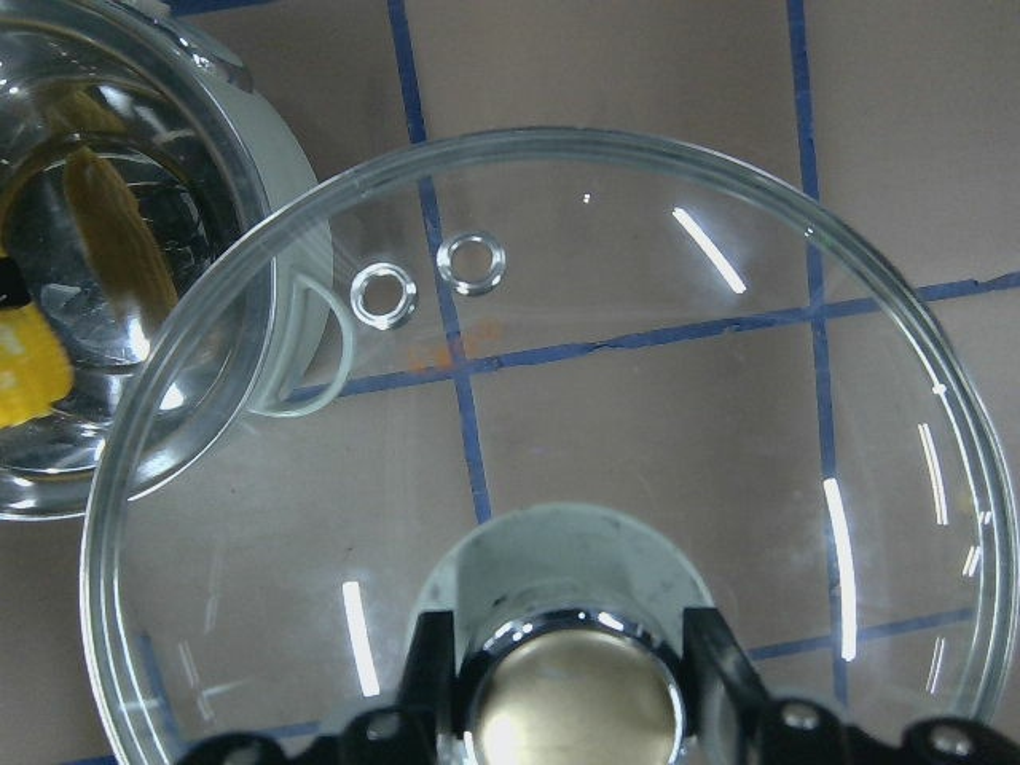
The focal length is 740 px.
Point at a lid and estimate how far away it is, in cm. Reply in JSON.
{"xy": [614, 330], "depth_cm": 47.6}
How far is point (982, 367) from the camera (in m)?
0.490
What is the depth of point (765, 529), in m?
0.507
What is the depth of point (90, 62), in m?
0.362
